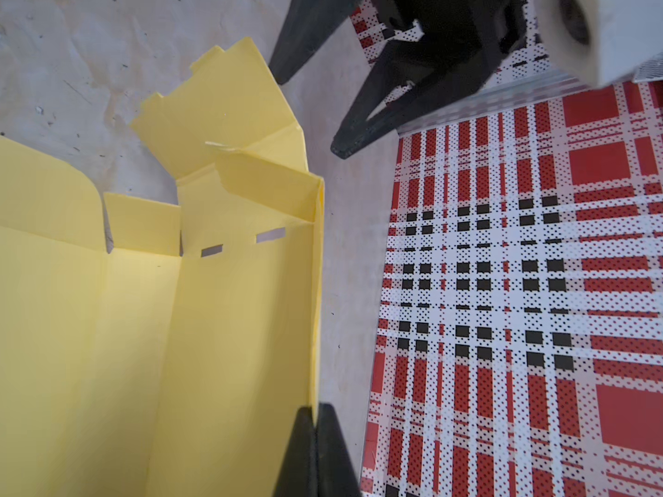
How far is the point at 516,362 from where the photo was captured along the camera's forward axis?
508mm

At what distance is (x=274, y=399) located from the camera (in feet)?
0.405

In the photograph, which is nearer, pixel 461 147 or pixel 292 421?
pixel 292 421

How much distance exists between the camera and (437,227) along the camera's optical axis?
656mm

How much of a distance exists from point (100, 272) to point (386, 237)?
1.706 feet

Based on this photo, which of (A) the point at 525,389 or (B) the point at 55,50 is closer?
(B) the point at 55,50

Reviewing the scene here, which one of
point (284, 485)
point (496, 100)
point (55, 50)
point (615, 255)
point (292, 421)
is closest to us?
point (284, 485)

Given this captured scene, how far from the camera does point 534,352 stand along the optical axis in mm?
501

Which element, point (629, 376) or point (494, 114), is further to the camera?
point (494, 114)

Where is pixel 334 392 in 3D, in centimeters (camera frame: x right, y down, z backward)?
(0.3, 18.2, -42.6)

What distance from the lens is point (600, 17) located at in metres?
0.083

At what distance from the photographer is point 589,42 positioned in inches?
3.62

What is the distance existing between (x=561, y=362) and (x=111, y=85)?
0.612m

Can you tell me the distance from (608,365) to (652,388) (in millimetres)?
44

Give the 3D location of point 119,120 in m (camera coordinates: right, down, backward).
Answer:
(-0.137, -0.078, -0.193)

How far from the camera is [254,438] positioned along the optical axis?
12.4 cm

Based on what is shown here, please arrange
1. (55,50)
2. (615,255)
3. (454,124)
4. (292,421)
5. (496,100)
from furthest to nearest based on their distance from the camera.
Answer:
(454,124)
(496,100)
(615,255)
(55,50)
(292,421)

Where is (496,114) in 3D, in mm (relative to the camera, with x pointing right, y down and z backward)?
(342, -263, -682)

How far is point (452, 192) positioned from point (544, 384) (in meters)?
0.355

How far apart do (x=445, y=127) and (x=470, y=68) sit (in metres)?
0.626

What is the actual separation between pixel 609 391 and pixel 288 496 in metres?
0.554

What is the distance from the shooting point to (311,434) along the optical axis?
7.9 centimetres

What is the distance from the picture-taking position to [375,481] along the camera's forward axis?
21.12 inches
